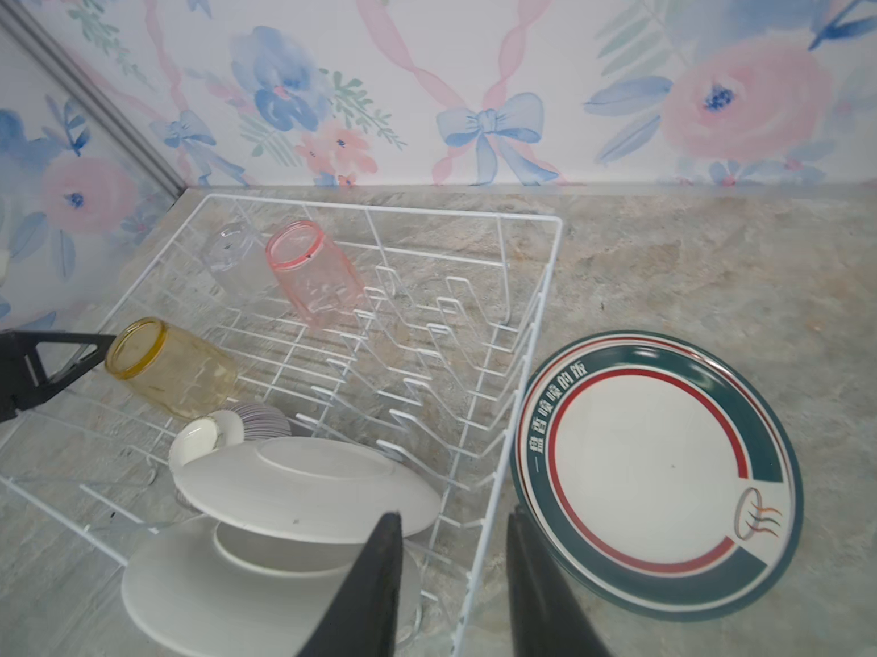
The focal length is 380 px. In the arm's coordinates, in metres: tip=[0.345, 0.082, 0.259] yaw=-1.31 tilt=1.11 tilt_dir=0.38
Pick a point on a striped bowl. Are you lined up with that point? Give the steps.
Striped bowl: at (214, 436)
Spot straight below the gripper: (526, 587)
Error right in the picture ≈ -0.250 m
Error up in the picture ≈ 0.103 m
Picture right, in the arm's axes = (cos(yaw), sin(yaw)) = (cos(-1.31), sin(-1.31)) = (0.258, -0.966)
Picture up, in the arm's axes = (-sin(yaw), cos(yaw)) = (0.966, 0.258)
Move = error right * picture right + error up * picture up = -0.250 * (0.258, -0.966) + 0.103 * (0.966, 0.258) = (0.035, 0.268) m
Target = tip + move = (0.345, 0.082) + (0.035, 0.268) = (0.380, 0.350) m
Distance to move = sqrt(0.035^2 + 0.268^2) = 0.270 m
Lined up (within 0.02 m)? 0.270 >= 0.02, so no
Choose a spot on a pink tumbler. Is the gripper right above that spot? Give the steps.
Pink tumbler: at (316, 277)
Spot straight below the gripper: (526, 587)
Error right in the picture ≈ -0.179 m
Error up in the picture ≈ 0.251 m
Picture right, in the arm's axes = (cos(yaw), sin(yaw)) = (cos(-1.31), sin(-1.31)) = (0.258, -0.966)
Picture up, in the arm's axes = (-sin(yaw), cos(yaw)) = (0.966, 0.258)
Move = error right * picture right + error up * picture up = -0.179 * (0.258, -0.966) + 0.251 * (0.966, 0.258) = (0.196, 0.238) m
Target = tip + move = (0.345, 0.082) + (0.196, 0.238) = (0.541, 0.320) m
Distance to move = sqrt(0.196^2 + 0.238^2) = 0.308 m
Lined up (within 0.02 m)? 0.308 >= 0.02, so no
